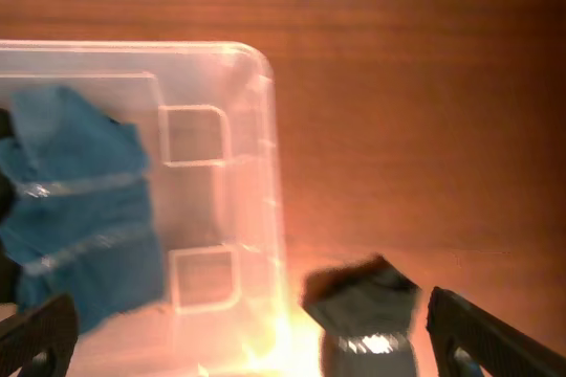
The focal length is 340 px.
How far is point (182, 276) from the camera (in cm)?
40.7
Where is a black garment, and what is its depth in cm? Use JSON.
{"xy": [366, 310], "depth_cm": 42.3}
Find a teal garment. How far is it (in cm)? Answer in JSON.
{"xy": [75, 230], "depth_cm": 31.9}
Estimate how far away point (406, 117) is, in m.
0.487
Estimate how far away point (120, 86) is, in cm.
33.9
